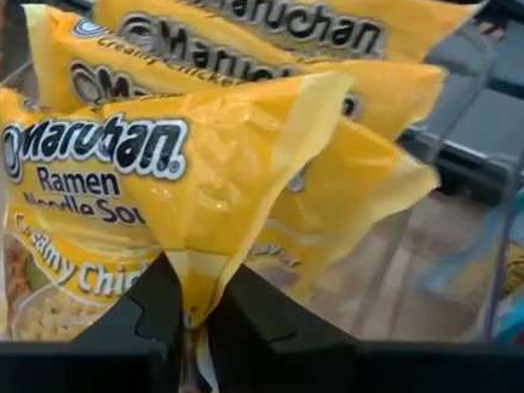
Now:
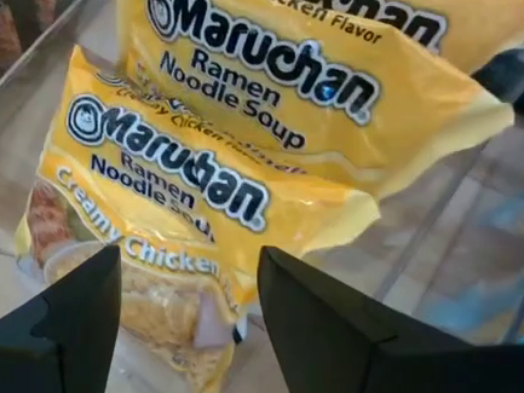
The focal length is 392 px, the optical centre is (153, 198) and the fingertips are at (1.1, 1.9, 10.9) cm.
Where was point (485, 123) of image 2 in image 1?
[412, 185]
